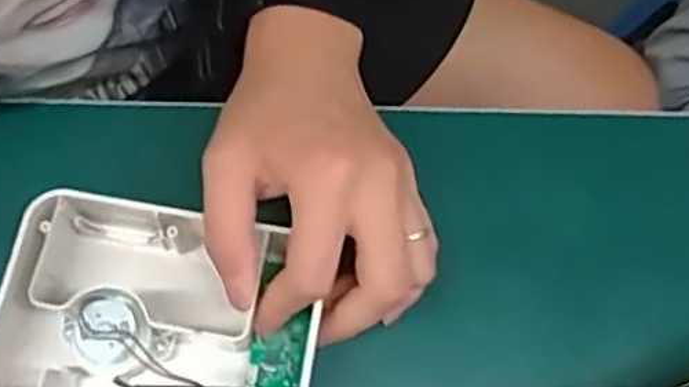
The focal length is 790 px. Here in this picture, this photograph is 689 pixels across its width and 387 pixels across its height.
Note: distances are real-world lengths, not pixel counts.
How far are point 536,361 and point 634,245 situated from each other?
76 mm

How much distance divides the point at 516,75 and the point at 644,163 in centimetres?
19.0

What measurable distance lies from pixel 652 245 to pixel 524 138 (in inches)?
3.13

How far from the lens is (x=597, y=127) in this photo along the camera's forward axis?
0.41m

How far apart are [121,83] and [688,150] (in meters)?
0.30

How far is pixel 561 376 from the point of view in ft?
1.21

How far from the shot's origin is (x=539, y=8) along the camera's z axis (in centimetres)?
59.9

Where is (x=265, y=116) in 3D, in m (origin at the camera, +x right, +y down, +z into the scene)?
(-0.034, -0.034, 0.337)

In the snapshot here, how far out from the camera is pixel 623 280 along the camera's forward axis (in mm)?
386

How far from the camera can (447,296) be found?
384mm

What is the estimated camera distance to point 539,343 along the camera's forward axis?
1.229 feet

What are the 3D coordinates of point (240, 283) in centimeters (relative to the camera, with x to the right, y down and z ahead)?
(-4.2, 3.5, 32.1)

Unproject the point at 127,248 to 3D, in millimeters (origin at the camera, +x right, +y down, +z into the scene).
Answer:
(-99, 24, 364)

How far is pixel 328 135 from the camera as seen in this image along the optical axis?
1.049 ft

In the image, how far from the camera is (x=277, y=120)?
33.4 centimetres

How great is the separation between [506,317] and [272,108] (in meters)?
0.15

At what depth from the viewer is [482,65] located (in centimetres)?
58.0

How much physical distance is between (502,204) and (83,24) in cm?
21.9
